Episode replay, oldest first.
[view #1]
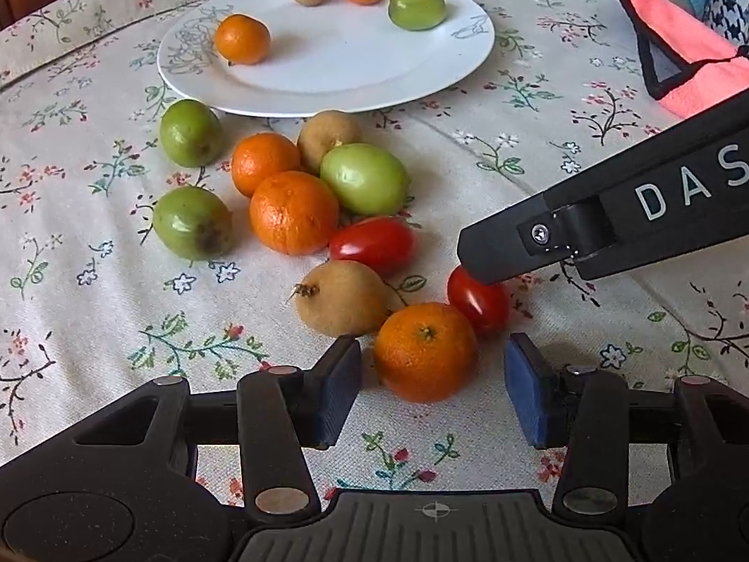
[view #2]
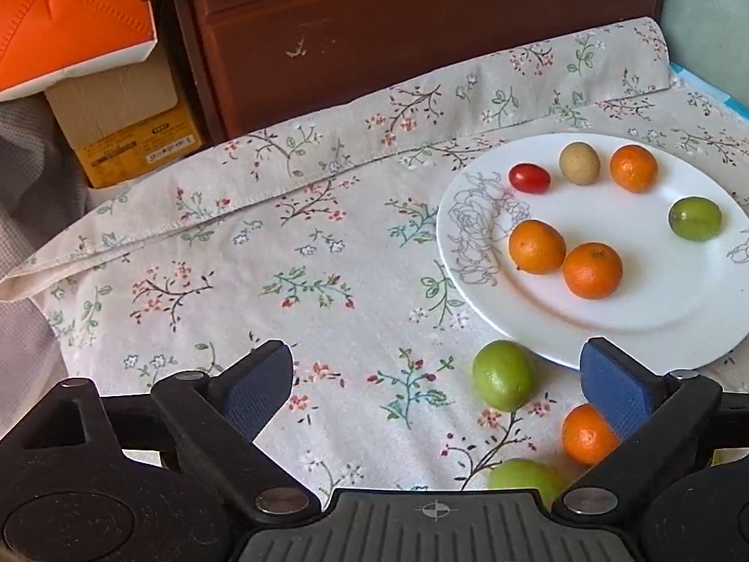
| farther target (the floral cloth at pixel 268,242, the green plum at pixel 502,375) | The floral cloth. |
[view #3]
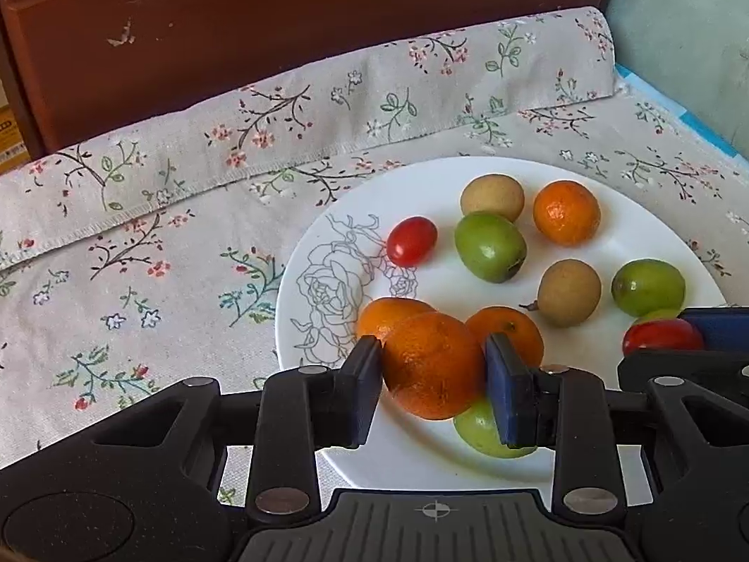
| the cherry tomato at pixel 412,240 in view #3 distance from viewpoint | 9 inches. |
